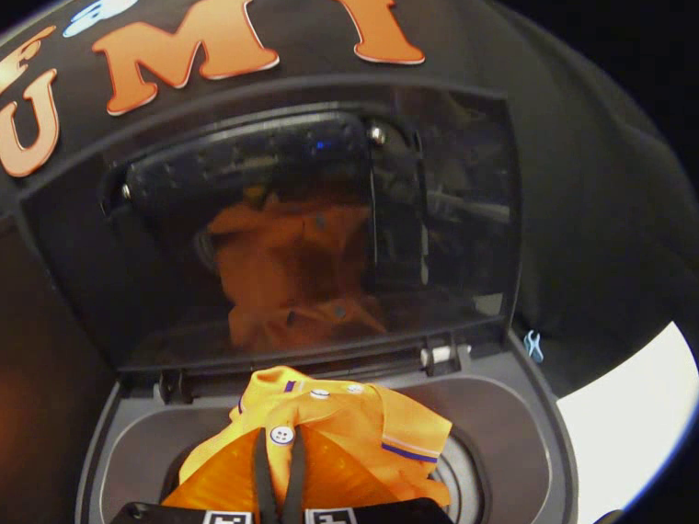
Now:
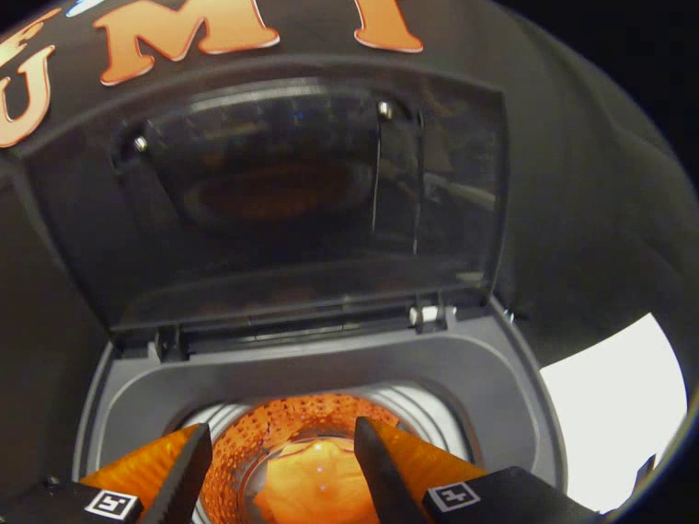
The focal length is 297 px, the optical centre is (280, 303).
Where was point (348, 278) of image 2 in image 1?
[354, 320]
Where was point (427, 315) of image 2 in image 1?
[438, 356]
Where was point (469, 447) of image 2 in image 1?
[482, 492]
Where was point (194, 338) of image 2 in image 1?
[198, 382]
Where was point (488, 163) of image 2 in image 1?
[502, 177]
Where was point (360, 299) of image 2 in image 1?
[368, 342]
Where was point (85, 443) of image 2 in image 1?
[87, 484]
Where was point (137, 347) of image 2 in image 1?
[143, 388]
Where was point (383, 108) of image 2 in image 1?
[375, 133]
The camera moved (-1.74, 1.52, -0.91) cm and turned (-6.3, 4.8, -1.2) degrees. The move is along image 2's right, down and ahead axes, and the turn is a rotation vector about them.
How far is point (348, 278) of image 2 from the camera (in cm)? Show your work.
Same point in image 1: (354, 320)
Lens distortion: small
Without the rotation = (354, 320) rotated by (6.3, -4.8, 1.2) degrees = (328, 289)
Disparity in x = 328 - 348 = -20 px
Pixels from centre = 328 - 280 = 48 px
Depth = (focal length * move right - pixels from centre * move ahead) / disparity = (297 * (-1.74) - 48 * (-0.91)) / (-20) = (-516.78 - (-43.68)) / (-20) = -473.1 / (-20) = 23.7 cm
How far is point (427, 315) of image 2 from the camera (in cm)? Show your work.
Same point in image 1: (438, 356)
Lens distortion: too large to triangulate
Estimated depth ~ 23.8 cm
